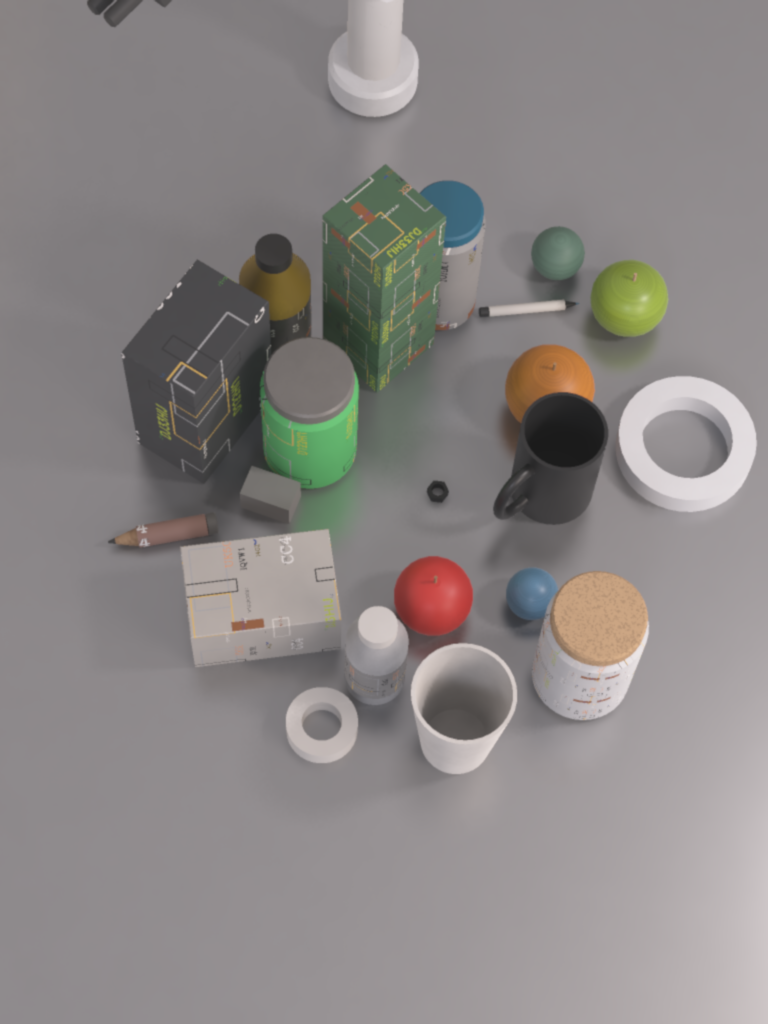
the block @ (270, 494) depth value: 6ft
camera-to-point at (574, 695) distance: 5ft
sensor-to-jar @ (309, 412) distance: 5ft
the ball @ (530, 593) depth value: 6ft
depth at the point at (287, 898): 5ft
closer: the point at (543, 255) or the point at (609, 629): The point at (609, 629)
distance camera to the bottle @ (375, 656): 5ft
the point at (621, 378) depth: 6ft
